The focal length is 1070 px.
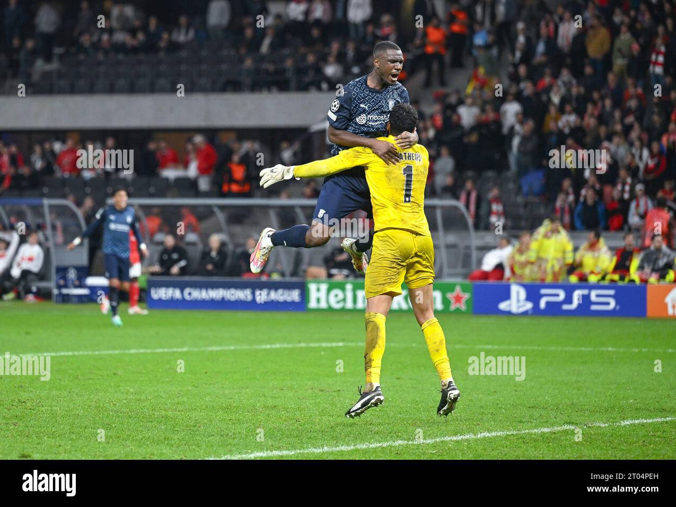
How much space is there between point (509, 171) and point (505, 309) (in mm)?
4873

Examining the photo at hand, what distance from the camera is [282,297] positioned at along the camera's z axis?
21096 millimetres

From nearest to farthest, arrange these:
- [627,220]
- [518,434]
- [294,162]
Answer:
[518,434] < [627,220] < [294,162]

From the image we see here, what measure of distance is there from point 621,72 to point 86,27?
1707 centimetres

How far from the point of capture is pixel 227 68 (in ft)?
95.7

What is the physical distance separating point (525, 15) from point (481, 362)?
51.5 ft

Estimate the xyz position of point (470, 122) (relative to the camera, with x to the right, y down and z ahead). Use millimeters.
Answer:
(3045, -3014, 24493)

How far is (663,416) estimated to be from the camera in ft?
27.2

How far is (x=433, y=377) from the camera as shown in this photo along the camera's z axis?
431 inches

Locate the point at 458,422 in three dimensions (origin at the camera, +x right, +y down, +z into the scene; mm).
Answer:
(906, 1269, 7990)

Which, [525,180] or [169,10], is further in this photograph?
[169,10]

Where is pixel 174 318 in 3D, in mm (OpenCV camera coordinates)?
(-2921, 1162, 19085)

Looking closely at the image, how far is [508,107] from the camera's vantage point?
23632 mm

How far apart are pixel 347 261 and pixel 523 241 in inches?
137

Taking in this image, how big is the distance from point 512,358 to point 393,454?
244 inches

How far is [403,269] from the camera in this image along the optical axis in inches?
320

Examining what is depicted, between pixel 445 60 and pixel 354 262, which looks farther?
pixel 445 60

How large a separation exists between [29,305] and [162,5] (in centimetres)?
1546

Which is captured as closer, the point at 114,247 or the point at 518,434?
the point at 518,434

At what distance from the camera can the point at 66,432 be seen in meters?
7.47

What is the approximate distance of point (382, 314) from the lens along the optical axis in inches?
318

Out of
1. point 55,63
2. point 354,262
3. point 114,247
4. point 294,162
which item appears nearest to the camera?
point 354,262

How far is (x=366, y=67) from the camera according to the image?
27.1 meters
